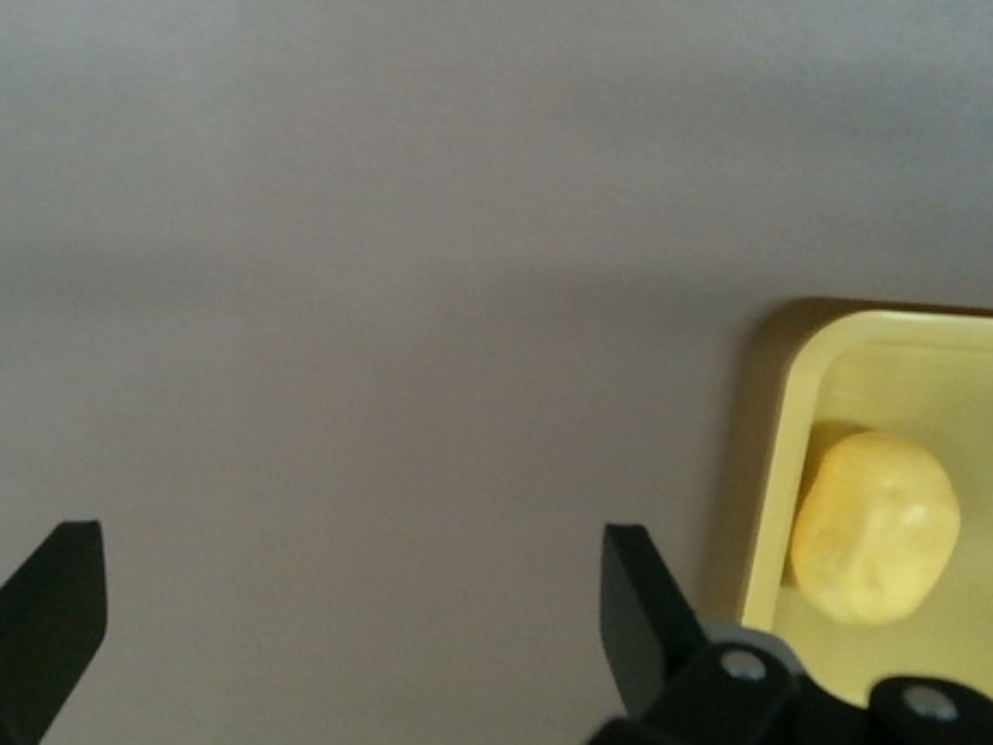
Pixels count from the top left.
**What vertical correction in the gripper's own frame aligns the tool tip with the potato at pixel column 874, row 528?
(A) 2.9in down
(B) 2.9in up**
A

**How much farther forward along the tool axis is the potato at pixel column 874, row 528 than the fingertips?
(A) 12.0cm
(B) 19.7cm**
B

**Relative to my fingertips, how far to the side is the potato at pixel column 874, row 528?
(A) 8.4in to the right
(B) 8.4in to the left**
A

